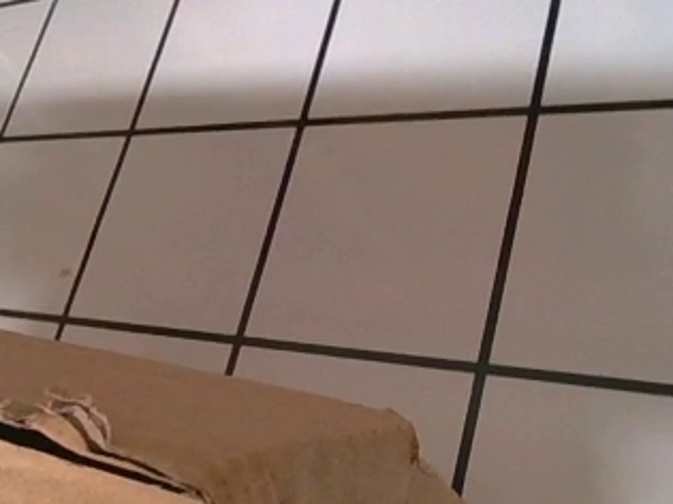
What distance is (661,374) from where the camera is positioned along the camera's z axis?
0.259m

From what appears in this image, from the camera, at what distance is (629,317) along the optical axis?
27.1cm

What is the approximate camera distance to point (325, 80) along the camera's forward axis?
14.68 inches

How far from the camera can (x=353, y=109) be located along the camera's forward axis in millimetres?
359

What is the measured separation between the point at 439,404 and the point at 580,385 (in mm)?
46

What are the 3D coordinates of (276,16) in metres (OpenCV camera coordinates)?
(-0.029, -0.111, 0.405)

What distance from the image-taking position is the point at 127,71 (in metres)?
0.438

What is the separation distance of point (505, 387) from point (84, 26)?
326mm

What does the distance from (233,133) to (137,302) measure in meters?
0.088

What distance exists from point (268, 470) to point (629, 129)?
0.796 ft

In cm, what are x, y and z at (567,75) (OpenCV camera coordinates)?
(8.3, -6.4, 32.0)

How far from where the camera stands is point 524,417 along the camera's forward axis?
27.1 cm

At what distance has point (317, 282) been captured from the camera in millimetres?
328

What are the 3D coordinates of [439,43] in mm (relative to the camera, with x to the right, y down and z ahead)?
(41, -84, 354)

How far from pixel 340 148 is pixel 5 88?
0.241 m

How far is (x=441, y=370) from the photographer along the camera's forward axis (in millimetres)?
290

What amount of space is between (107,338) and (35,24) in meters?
0.234

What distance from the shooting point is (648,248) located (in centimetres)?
27.8
